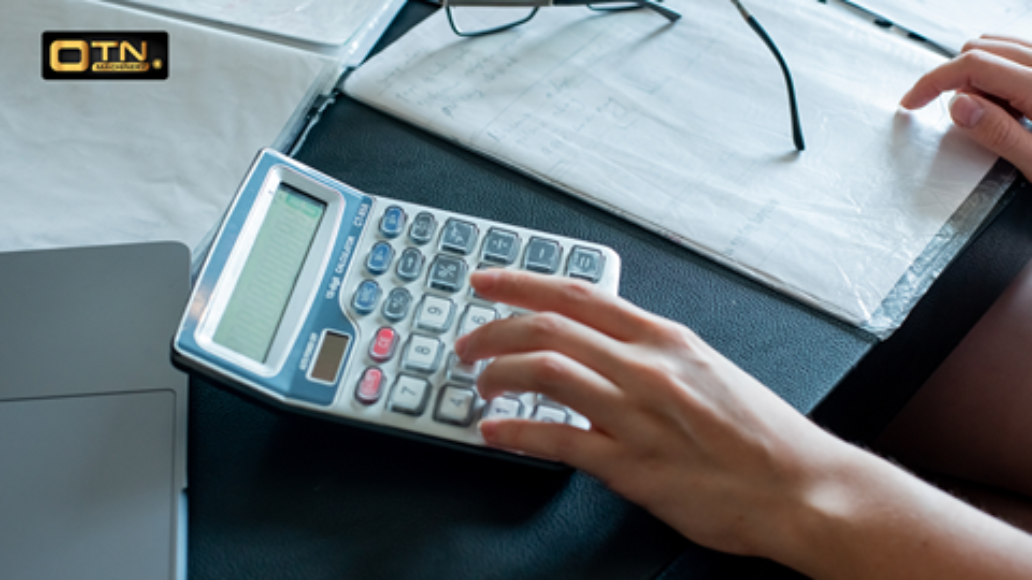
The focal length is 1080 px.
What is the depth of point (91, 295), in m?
0.42
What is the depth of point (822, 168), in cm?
48.0
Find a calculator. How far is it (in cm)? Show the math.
Pixel: (362, 303)
Opposite edges: (198, 282), (615, 291)
Span in pixels = √((615 − 198)² + (291 − 282)²) = 417 px
Real span ≈ 15.7 cm
Depth = focal length × real span ÷ span in pixels = 1080 × 15.7 ÷ 417 = 40.7 cm
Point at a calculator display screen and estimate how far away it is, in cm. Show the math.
Pixel: (269, 273)
Opposite edges: (237, 351), (304, 194)
Span in pixels = √((304 − 237)² + (351 − 194)²) = 171 px
Real span ≈ 6.4 cm
Depth = focal length × real span ÷ span in pixels = 1080 × 6.4 ÷ 171 = 40.4 cm
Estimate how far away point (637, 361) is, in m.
0.38
